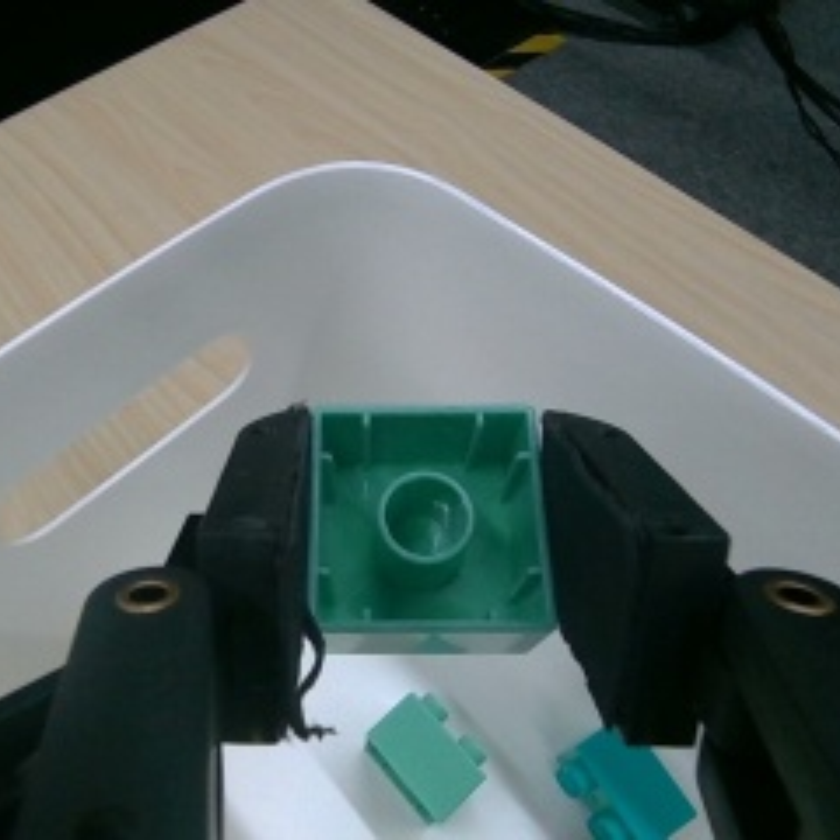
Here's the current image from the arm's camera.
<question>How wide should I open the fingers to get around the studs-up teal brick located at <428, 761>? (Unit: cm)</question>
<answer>2.1 cm</answer>
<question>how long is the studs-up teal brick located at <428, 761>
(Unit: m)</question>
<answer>0.032 m</answer>
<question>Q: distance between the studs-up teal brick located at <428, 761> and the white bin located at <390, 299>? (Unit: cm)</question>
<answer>13.3 cm</answer>
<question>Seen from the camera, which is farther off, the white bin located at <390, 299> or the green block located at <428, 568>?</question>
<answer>the white bin</answer>
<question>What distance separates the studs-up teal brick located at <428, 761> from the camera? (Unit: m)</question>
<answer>0.218 m</answer>
